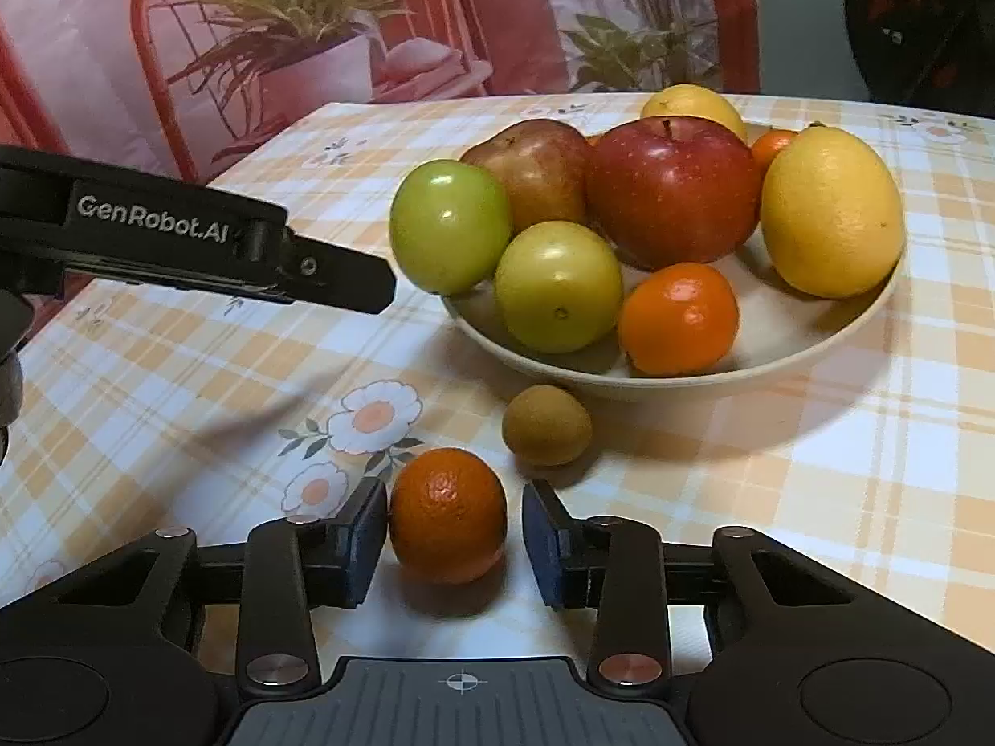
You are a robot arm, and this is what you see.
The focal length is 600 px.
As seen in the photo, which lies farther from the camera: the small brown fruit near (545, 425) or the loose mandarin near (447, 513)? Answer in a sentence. Of the two, the small brown fruit near (545, 425) and the loose mandarin near (447, 513), the farther is the small brown fruit.
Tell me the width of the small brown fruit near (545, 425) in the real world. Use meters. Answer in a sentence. The small brown fruit near (545, 425) is roughly 0.026 m across.
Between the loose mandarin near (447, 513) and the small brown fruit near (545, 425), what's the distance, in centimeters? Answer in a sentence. Going straight from the loose mandarin near (447, 513) to the small brown fruit near (545, 425) covers 5.3 cm.
